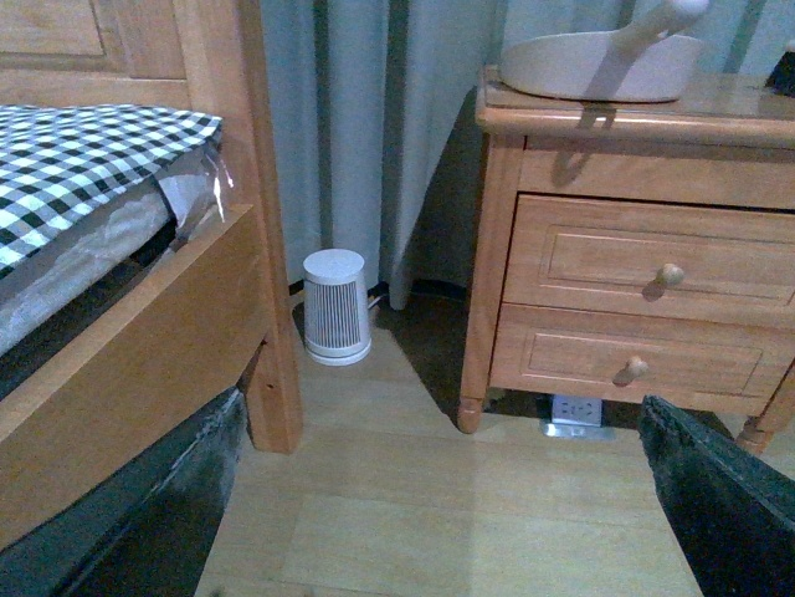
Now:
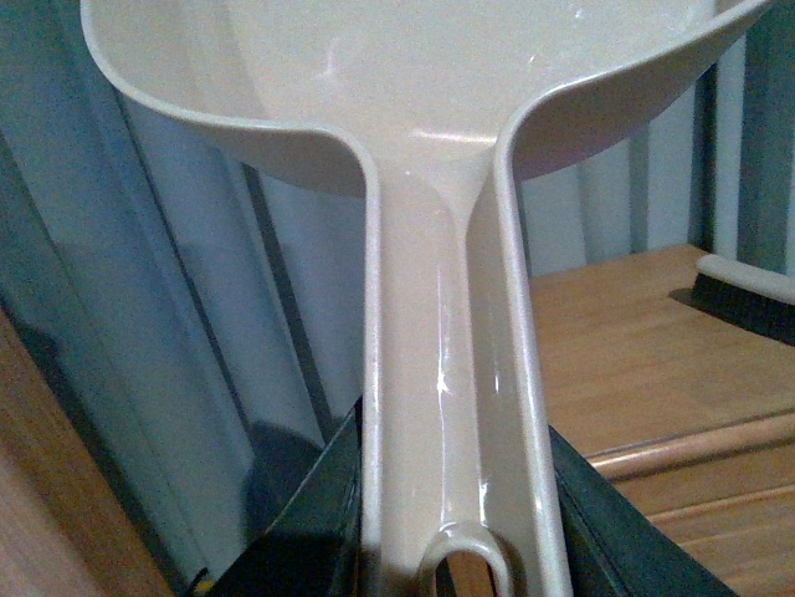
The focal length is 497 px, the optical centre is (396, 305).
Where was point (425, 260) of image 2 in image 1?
out of view
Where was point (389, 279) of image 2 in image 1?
out of view
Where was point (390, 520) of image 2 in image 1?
moved
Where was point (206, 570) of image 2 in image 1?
hidden
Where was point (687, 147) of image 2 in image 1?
out of view
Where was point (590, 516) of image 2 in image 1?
on the gripper
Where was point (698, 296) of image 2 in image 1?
out of view
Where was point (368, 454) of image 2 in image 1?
moved
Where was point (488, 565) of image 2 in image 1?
moved
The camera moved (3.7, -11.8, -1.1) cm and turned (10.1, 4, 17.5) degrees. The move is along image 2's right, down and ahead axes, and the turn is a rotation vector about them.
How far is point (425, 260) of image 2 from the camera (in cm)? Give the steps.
Same point in image 1: out of view, so can't triangulate
Depth: about 10.4 cm
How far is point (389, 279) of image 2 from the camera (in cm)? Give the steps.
Same point in image 1: out of view, so can't triangulate
Depth: about 9.4 cm
